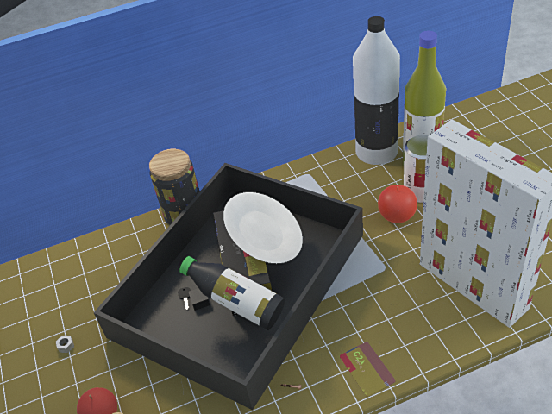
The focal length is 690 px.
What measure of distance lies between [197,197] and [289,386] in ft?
1.351

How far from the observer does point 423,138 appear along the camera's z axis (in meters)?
1.293

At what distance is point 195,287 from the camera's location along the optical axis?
125.8 cm

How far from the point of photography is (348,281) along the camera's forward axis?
1.233m

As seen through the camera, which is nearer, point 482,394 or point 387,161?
point 387,161

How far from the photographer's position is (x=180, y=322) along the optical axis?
3.964 ft

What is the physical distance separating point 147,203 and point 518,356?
1170 mm

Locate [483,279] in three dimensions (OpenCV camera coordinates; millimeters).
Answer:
(334, 117, 1114)

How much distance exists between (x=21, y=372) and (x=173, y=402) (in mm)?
279

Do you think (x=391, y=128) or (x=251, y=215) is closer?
(x=251, y=215)

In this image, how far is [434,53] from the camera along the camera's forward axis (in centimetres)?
122.4

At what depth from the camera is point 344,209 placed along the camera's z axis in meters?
1.269

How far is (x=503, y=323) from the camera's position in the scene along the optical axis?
1137 millimetres

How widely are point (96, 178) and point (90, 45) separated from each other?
1.113ft

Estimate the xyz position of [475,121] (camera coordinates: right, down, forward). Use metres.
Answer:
(0.432, -0.186, 1.496)

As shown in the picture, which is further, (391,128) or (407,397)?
(391,128)

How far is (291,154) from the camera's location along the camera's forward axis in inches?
70.66
